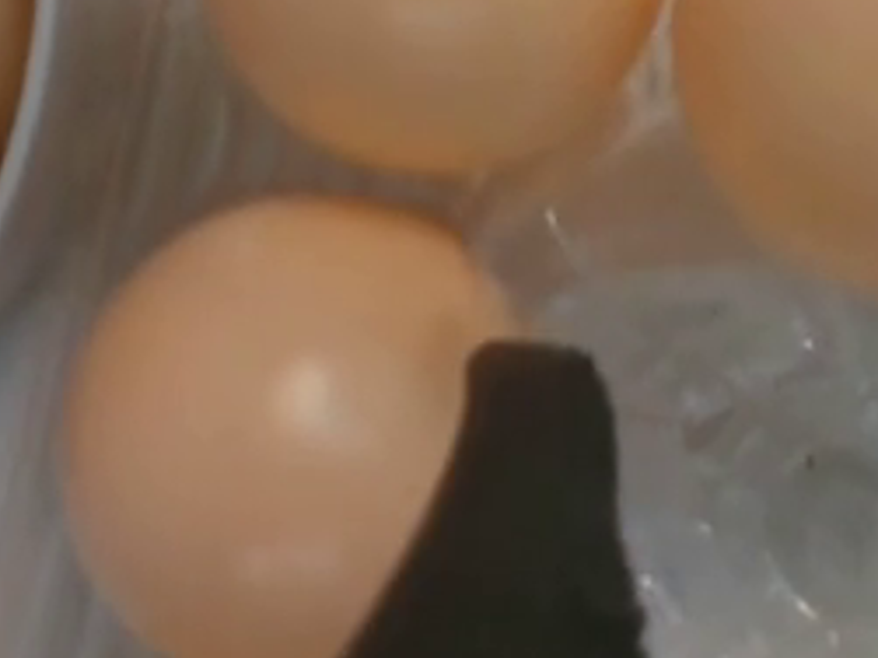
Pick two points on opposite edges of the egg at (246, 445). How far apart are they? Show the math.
True size ≈ 4.5 cm
Opposite edges: (151, 650), (361, 199)
Size in the image = √((361 − 151)² + (650 − 199)²) = 497 px
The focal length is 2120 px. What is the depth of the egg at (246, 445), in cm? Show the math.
Depth = focal length × true size ÷ size in the image = 2120 × 4.5 ÷ 497 = 19.2 cm
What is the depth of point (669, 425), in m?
0.22
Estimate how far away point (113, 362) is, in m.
0.20
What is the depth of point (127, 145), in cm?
22.9
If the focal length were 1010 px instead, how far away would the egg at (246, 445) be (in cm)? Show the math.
Depth = focal length × true size ÷ size in the image = 1010 × 4.5 ÷ 497 = 9.1 cm
